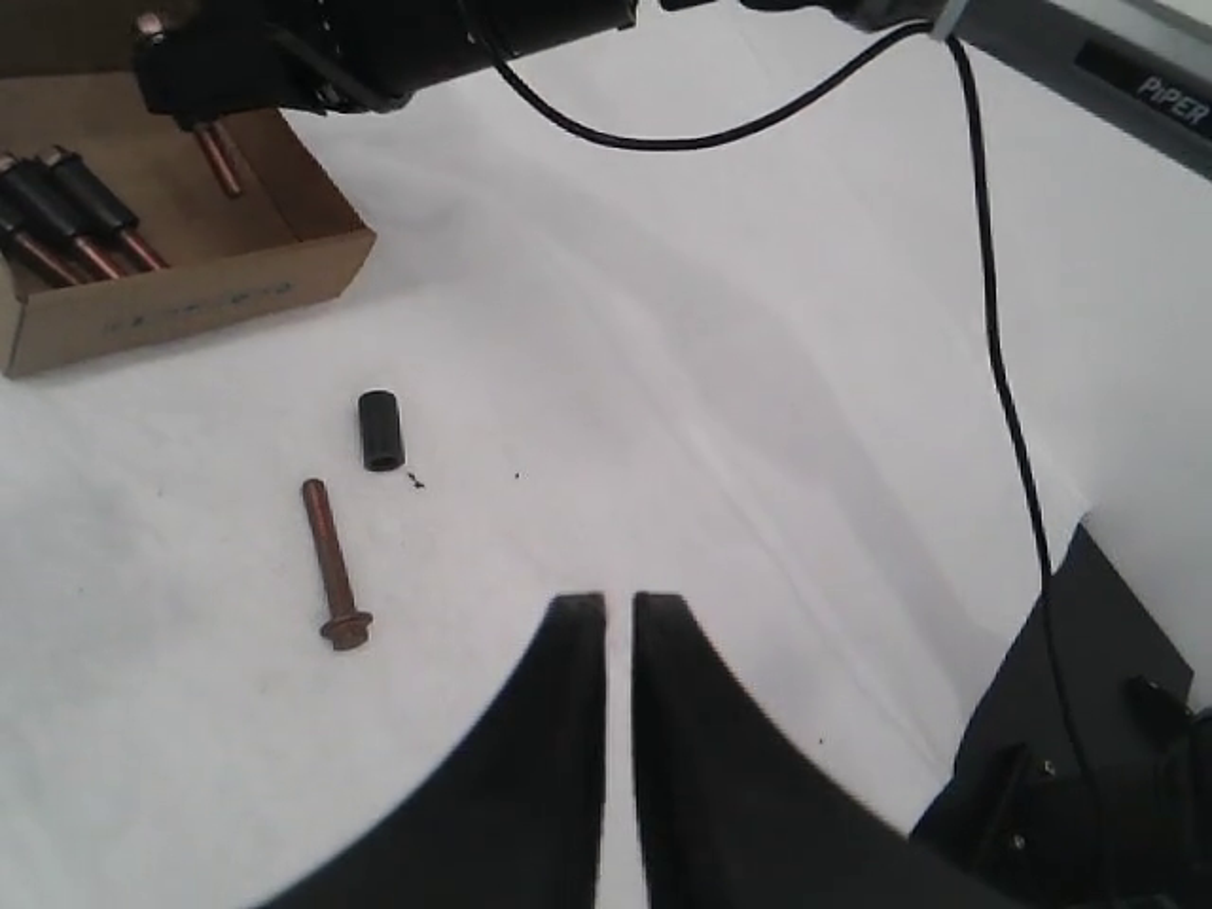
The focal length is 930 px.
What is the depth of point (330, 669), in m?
0.367
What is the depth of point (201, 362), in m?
0.399
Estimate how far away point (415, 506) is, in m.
0.424
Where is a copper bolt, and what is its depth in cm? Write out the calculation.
Location: (347, 629)
Edges: (329, 498), (349, 648)
Span in pixels = sqrt((349 - 329)**2 + (648 - 498)**2) = 151 px
True span ~ 6.5 cm
Distance from the camera = focal length * true span / span in pixels = 930 * 6.5 / 151 = 40.0 cm
